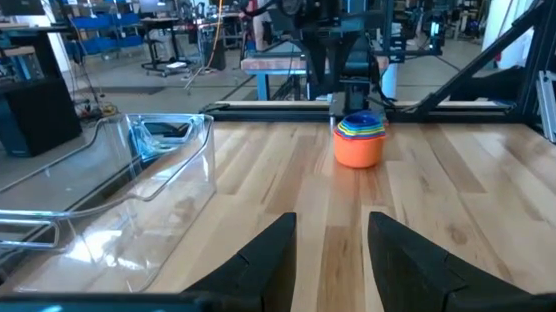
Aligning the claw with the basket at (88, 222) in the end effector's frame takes 19.1 centimetres left and 7.5 centimetres down.
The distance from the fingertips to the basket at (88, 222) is 24.7 centimetres.
